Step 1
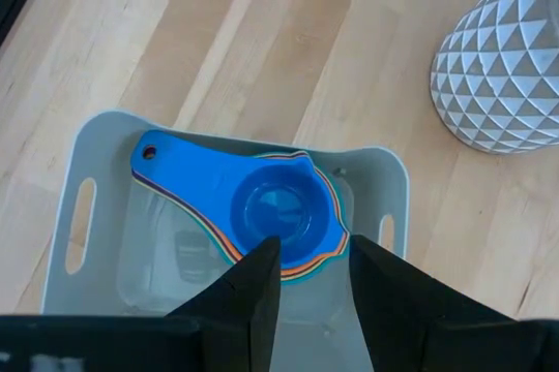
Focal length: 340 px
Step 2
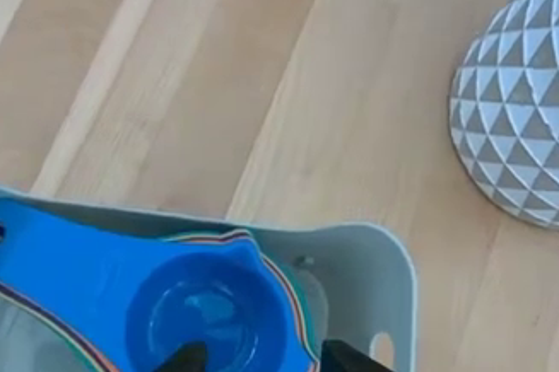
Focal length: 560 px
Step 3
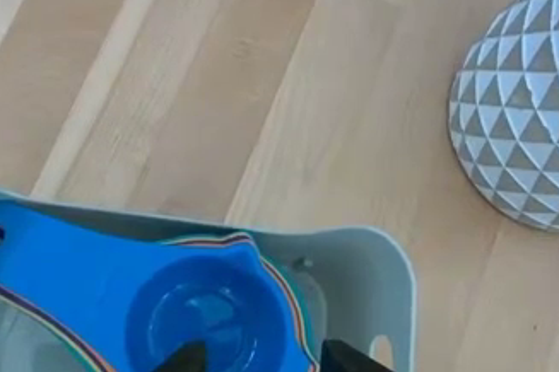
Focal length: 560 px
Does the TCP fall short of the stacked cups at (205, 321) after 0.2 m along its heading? no
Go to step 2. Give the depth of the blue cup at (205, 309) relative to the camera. 0.216 m or so.
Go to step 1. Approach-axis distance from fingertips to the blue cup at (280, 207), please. About 0.100 m, forward only.
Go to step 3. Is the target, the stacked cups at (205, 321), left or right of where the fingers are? Easy: left.
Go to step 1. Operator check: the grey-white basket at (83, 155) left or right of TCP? My answer: left.
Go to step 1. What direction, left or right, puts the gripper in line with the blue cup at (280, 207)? The blue cup at (280, 207)? left.
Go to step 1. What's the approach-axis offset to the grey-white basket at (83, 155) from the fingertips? The grey-white basket at (83, 155) is 0.086 m ahead.
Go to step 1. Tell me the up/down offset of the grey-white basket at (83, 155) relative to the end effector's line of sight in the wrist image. I'd say 0.009 m up.
